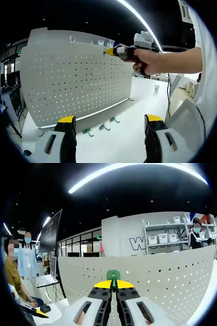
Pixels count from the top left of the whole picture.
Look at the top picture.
Q1. Could you tell me how far apart the pegboard at pixel 74,84 and point 96,105 really are? Reply in plain English.
A1. Around 0.171 metres, point to point.

Q2. Camera-to-pegboard at pixel 74,84 range? Reply in plain English.
A2. 0.284 metres or so.

Q3. How far does the camera sit from point 95,135? Reply in plain English.
A3. About 0.237 metres from the camera.

Q4. Need the farther of point 136,52 and point 88,123 from the camera. Reply in plain English.
A4. I think point 88,123.

Q5. Estimate the camera's range to point 118,99. Reply in plain English.
A5. About 0.516 metres from the camera.

Q6. Please give distance of point 99,86 from point 88,123. Reply in plain English.
A6. Close to 0.205 metres.

Q7. Pick the farther one: point 128,56 or point 96,105. Reply in plain English.
A7. Point 96,105 is the farther one.

